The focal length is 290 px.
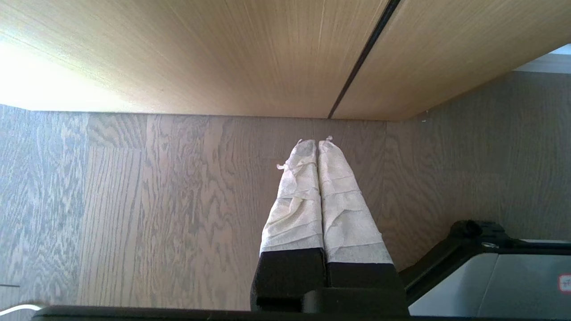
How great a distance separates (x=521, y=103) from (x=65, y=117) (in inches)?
39.09

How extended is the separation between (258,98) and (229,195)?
0.819 feet

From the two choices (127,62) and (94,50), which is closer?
(94,50)

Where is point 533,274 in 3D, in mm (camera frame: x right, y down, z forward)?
(305, 137, 354)

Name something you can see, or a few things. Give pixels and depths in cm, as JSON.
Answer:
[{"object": "light wood-grain door", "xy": [223, 53], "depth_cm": 28.1}]

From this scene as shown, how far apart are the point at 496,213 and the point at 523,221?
0.056 meters

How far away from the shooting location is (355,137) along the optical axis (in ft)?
2.021

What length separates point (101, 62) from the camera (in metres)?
0.308

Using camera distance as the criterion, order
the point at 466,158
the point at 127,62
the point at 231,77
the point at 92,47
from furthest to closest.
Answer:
the point at 466,158 > the point at 231,77 > the point at 127,62 > the point at 92,47

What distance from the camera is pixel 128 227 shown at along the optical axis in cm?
62.5

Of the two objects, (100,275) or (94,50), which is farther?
(100,275)

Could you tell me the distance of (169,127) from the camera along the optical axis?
24.78 inches

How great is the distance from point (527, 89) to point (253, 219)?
64.6cm

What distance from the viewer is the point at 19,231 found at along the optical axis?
2.083ft

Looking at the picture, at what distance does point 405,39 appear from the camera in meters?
0.238

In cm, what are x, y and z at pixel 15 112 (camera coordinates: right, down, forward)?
(-61.0, -11.8, 64.3)

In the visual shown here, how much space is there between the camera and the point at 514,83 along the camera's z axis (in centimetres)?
60.8

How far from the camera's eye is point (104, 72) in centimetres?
34.6
